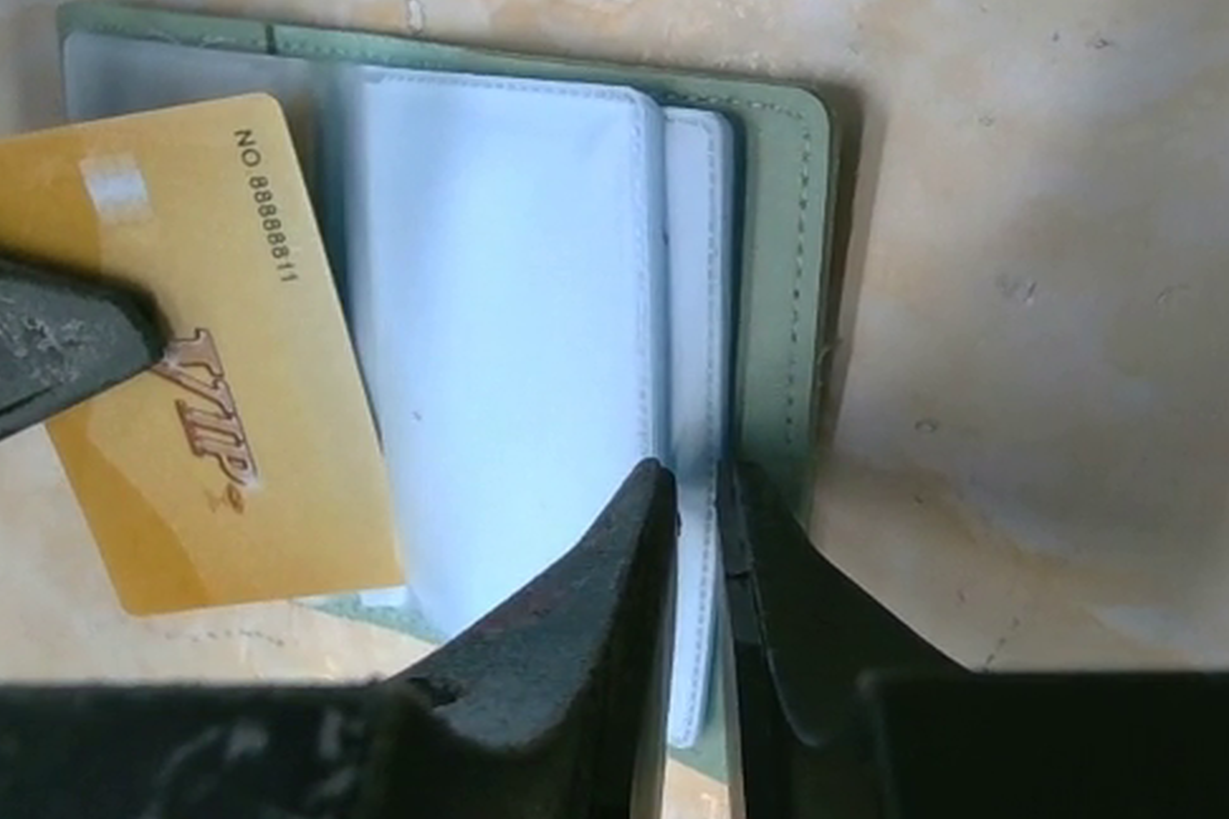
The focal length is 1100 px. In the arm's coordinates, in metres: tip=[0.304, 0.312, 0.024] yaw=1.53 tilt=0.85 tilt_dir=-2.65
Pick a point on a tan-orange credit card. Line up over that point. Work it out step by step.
Tan-orange credit card: pixel (226, 466)
Spot straight below the gripper: (709, 473)
Error right in the image ≈ -0.088 m
Error up in the image ≈ -0.010 m
Image right, in the arm's axes = (cos(yaw), sin(yaw)) = (cos(1.53), sin(1.53)) = (0.041, 0.999)
Image up, in the arm's axes = (-sin(yaw), cos(yaw)) = (-0.999, 0.041)
Move = error right × image right + error up × image up = -0.088 × (0.041, 0.999) + (-0.010) × (-0.999, 0.041) = (0.006, -0.088) m
New position = tip + move = (0.304, 0.312) + (0.006, -0.088) = (0.310, 0.224) m
Distance to move = √(0.006² + (-0.088)²) = 0.088 m
Lined up already (within 0.02 m)? 0.088 ≥ 0.02, so no
